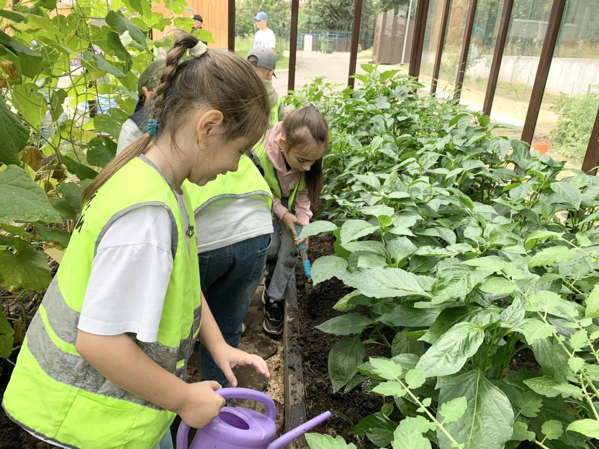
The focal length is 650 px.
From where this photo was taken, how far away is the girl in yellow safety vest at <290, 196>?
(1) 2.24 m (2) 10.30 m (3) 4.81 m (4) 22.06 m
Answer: 1
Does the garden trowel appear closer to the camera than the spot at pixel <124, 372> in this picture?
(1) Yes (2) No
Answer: 2
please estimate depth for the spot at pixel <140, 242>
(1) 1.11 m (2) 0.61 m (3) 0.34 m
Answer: 1
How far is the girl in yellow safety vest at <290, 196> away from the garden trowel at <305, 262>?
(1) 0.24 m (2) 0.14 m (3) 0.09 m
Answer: 1
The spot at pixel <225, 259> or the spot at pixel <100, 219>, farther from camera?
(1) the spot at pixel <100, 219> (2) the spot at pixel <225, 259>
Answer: 2
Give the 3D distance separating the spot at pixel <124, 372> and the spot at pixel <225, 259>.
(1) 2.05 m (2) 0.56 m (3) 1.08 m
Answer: 2
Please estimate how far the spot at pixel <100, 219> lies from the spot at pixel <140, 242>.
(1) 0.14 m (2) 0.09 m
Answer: 2
